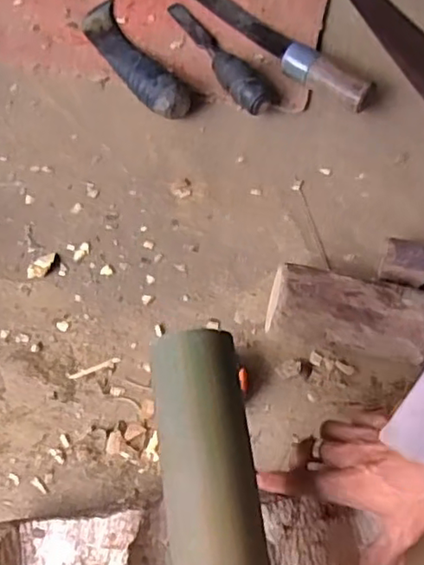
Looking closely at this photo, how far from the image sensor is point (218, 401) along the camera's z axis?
0.417 meters

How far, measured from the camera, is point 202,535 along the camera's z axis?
0.384m

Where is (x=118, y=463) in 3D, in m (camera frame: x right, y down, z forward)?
(-0.082, 0.156, 0.546)

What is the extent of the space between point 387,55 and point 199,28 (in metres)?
0.220

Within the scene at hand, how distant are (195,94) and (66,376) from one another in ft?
1.148

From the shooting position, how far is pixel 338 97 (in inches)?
27.06

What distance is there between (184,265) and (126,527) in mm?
260

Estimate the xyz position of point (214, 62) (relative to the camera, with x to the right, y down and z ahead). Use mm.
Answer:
(2, -247, 706)

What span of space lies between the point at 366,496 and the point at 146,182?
0.387 metres

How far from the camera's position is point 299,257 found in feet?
2.092

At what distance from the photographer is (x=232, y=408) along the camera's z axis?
1.378 ft

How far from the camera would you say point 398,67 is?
72.1 cm

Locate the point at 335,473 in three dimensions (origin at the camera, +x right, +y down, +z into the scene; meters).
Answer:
(0.089, 0.138, 0.458)

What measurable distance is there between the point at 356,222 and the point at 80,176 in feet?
0.974

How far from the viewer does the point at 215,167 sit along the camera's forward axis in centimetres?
68.5

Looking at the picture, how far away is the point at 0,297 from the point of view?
1.999ft

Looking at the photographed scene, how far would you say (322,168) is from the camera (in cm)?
68.1

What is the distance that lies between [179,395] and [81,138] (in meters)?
0.386
